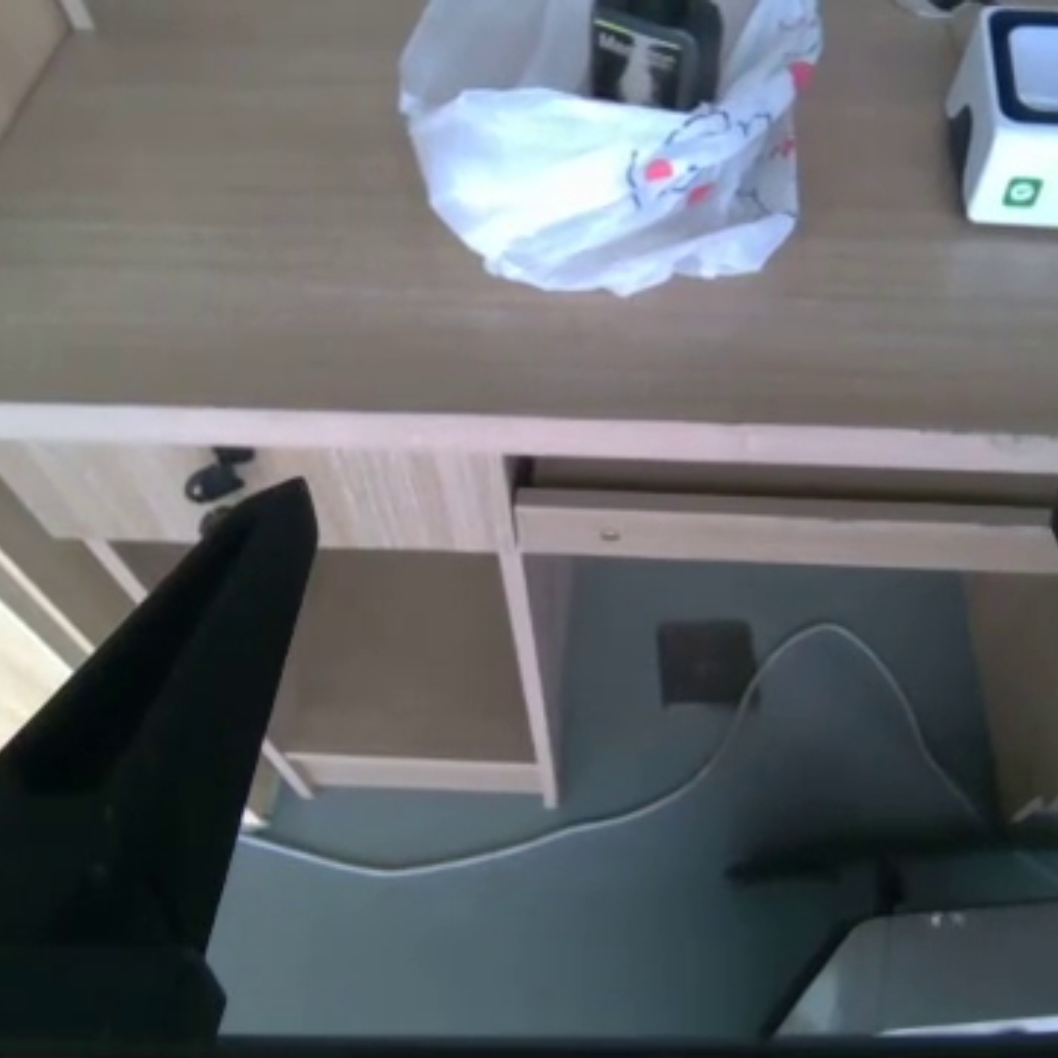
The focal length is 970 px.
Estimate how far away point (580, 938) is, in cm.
102.0
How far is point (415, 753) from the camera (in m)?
1.02
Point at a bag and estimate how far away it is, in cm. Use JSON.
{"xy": [606, 195], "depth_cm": 47.3}
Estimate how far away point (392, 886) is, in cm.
105.2
